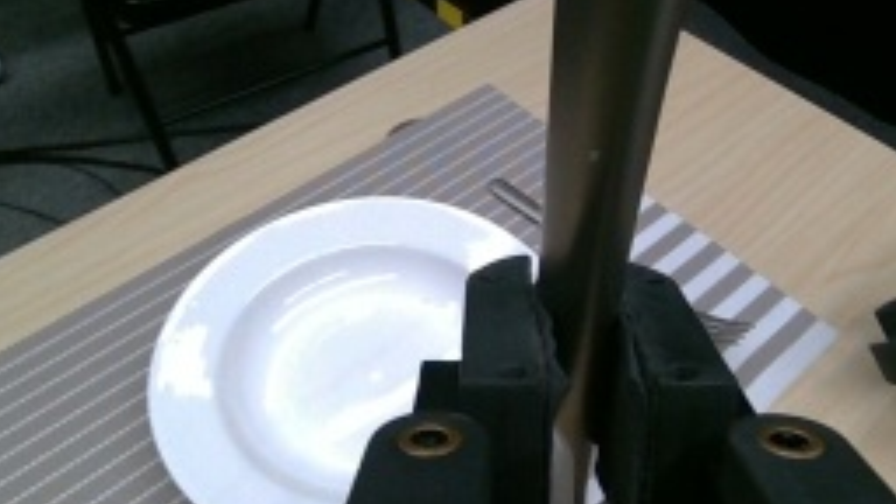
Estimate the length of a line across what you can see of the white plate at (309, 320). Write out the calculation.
Real span ≈ 19.8 cm
Edges: (190, 494), (416, 200)
Span in pixels = sqrt((416 - 190)^2 + (494 - 200)^2) = 371 px
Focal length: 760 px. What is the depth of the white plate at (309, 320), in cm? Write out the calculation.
Depth = focal length * real span / span in pixels = 760 * 19.8 / 371 = 40.6 cm
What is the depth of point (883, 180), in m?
0.524
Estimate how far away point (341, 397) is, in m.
0.391
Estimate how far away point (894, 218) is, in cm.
50.2
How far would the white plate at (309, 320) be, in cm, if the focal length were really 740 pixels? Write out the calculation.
Depth = focal length * real span / span in pixels = 740 * 19.8 / 371 = 39.5 cm
